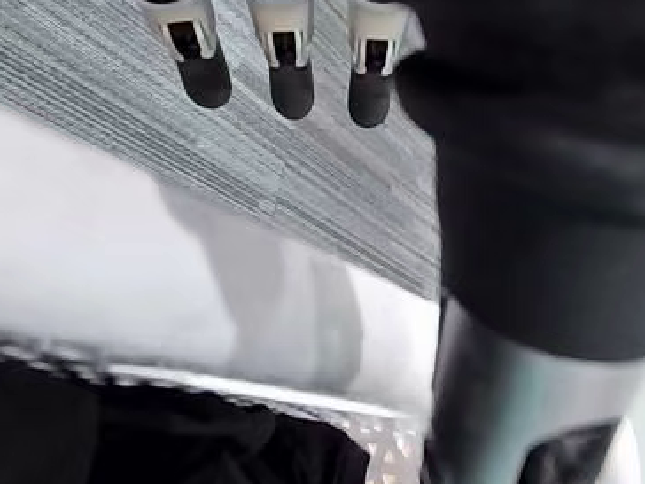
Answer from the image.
> What distance separates the surface at (277,192) from the camera? Give it in meters. Just the number.
0.843
> The surface at (107,234) — depth? Give it in meters. Just the number.
0.099
> depth check: the surface at (521,227) vs the surface at (458,419), which is farther
surface at (458,419)
> Which of the surface at (598,405) and the surface at (64,36) is at the greater distance from the camera?
surface at (64,36)
